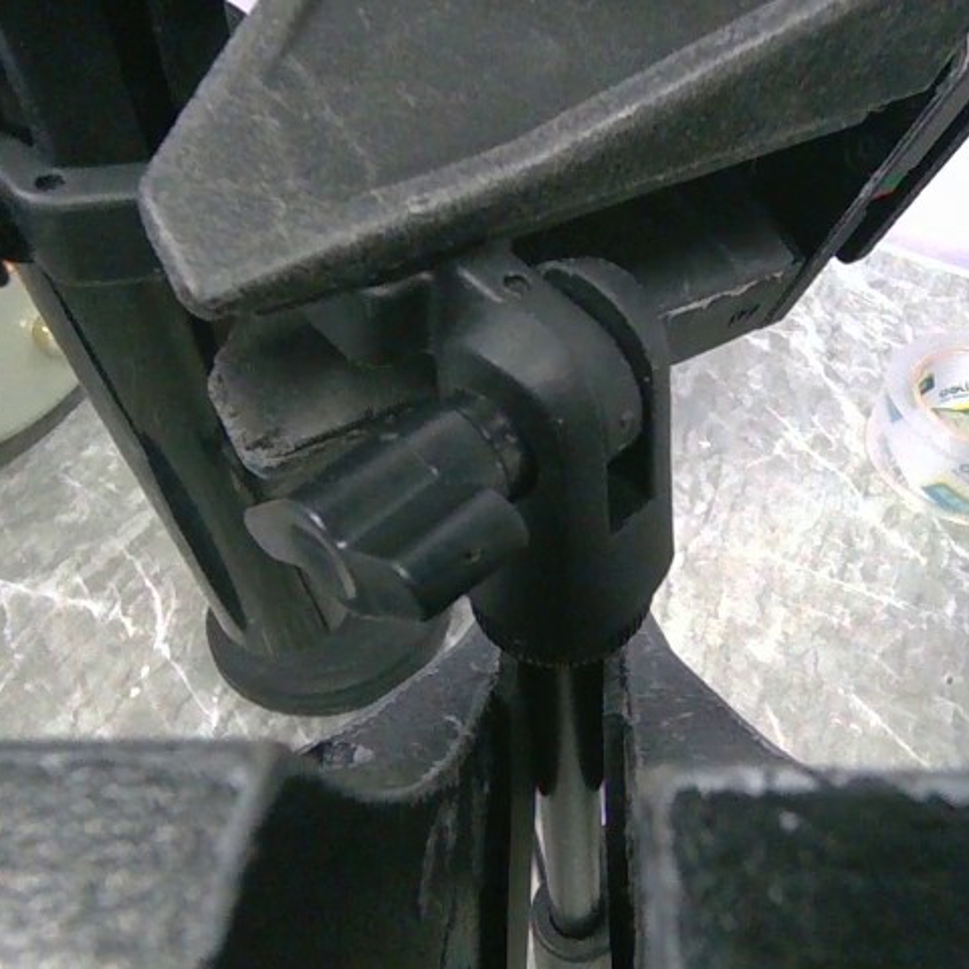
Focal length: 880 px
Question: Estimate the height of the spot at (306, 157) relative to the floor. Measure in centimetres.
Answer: 31.4 cm

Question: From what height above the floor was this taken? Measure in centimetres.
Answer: 34.7 cm

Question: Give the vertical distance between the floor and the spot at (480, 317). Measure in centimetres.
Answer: 30.0 cm

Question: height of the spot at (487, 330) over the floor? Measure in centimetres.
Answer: 30.0 cm

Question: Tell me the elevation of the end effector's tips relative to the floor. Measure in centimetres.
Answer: 22.5 cm

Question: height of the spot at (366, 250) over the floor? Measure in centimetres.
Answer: 30.8 cm

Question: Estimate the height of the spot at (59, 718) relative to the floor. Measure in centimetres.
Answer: 0.0 cm

